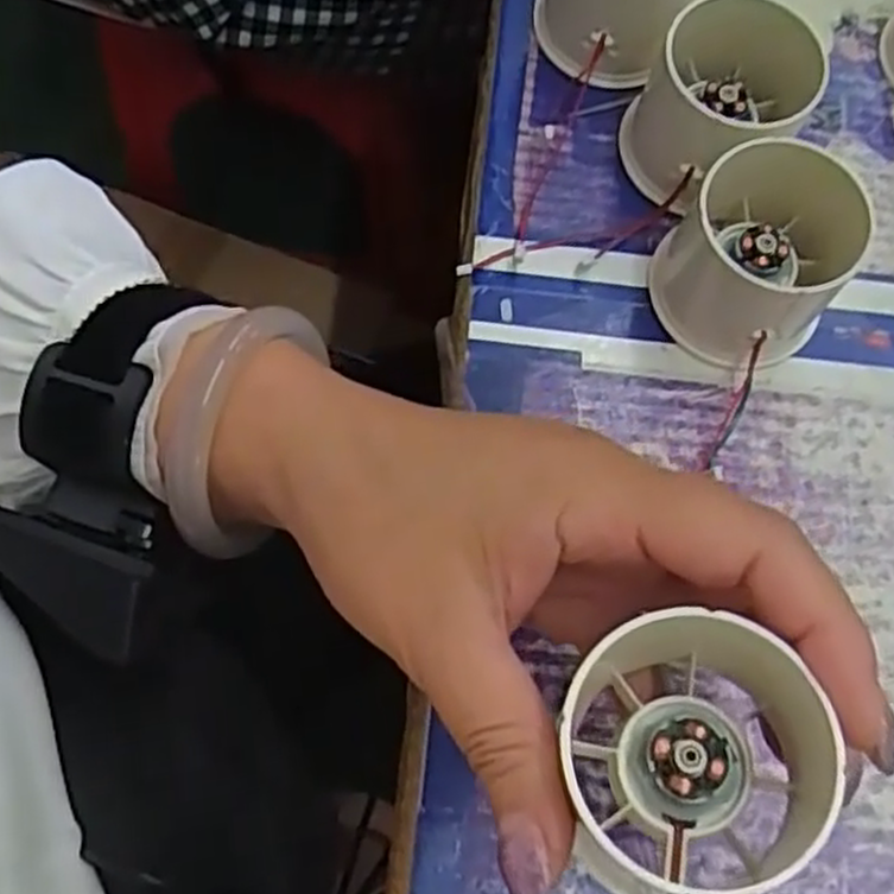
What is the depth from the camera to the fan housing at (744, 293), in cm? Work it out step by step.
Edges: (828, 153), (694, 356)
True size parallel to the image plane ~ 7.6 cm
Size in the image = sqrt((828 - 694)**2 + (356 - 153)**2) = 243 px
Focal length ~ 940 px
Depth = focal length * true size / size in the image = 940 * 7.6 / 243 = 29.4 cm
